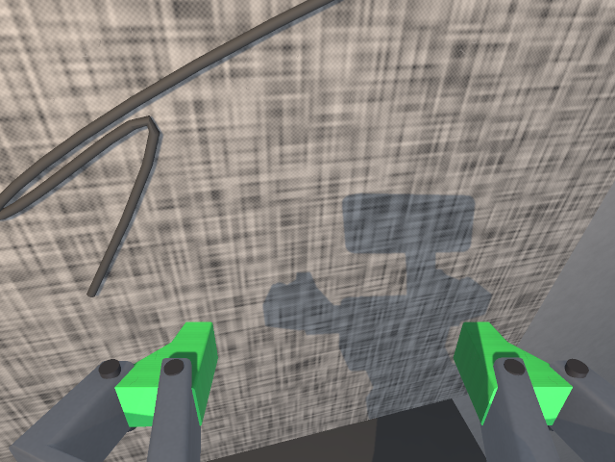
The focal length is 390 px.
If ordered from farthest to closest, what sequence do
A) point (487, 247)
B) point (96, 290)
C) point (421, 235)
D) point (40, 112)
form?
1. point (487, 247)
2. point (421, 235)
3. point (96, 290)
4. point (40, 112)

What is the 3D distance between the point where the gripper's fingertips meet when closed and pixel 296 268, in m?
0.173

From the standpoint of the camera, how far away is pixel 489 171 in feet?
0.907

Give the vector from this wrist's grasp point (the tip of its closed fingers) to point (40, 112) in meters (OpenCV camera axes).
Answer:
(-0.132, -0.087, 0.068)

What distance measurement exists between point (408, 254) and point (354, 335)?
9.7 cm

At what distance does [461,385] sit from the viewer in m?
0.479

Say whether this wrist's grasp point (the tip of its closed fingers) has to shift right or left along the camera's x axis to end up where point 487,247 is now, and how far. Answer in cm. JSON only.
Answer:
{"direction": "right", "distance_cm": 14.2}

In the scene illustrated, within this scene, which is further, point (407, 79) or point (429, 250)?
point (429, 250)

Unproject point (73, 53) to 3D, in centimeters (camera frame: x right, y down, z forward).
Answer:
(-10.2, -7.7, 17.1)

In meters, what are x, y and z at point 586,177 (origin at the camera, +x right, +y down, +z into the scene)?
(0.218, -0.042, 0.307)

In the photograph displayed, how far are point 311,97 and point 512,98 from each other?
0.427 feet

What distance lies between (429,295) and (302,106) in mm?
214

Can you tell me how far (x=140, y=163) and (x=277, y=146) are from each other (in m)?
0.074

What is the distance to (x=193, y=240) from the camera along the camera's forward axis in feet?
0.810

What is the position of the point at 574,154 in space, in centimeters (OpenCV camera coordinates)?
(19.5, -5.6, 28.8)

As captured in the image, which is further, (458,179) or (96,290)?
(458,179)

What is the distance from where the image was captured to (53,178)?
197 mm

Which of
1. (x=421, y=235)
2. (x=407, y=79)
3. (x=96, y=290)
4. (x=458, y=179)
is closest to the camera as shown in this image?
(x=407, y=79)

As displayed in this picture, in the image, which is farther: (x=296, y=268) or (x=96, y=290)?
(x=296, y=268)

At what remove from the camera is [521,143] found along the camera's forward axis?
26.8 cm

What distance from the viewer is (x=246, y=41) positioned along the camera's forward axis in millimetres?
181

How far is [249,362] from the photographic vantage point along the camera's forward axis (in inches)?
13.37

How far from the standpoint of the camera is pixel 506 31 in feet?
0.709

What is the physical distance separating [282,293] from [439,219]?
130 millimetres

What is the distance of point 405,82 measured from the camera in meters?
0.219

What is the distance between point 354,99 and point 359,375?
0.289 metres
